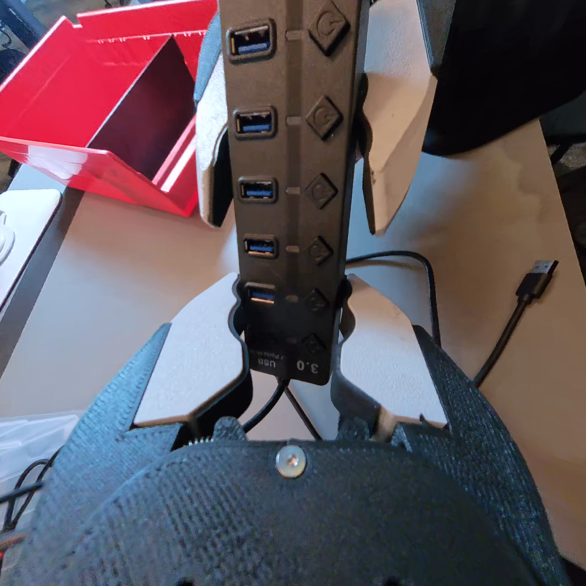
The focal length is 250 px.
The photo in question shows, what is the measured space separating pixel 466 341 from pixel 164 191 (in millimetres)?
295

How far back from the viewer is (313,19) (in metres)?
0.073

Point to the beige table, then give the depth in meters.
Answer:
[127,285], 0.287 meters

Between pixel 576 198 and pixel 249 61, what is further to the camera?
pixel 576 198

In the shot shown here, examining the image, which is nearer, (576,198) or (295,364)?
(295,364)

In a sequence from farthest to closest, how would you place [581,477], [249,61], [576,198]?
1. [576,198]
2. [581,477]
3. [249,61]

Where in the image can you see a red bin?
(95, 111)

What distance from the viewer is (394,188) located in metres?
0.086

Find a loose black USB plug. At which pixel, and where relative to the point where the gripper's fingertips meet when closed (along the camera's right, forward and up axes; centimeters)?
[539,276], offset (18.1, 3.7, 0.3)

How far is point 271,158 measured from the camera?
3.56 inches

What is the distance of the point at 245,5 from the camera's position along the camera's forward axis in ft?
0.253

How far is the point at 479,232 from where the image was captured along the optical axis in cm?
20.9

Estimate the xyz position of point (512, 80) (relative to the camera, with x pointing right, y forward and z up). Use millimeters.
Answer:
(204, 228, 197)

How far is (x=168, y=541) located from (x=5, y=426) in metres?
0.214

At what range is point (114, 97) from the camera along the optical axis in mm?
409

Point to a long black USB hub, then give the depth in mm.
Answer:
(294, 190), 92 mm

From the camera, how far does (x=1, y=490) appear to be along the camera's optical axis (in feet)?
0.764

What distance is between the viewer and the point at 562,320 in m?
0.175

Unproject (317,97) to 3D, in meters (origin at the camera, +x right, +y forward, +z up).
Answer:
(0.008, 0.080, 0.064)

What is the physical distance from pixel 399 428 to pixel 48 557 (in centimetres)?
7.1
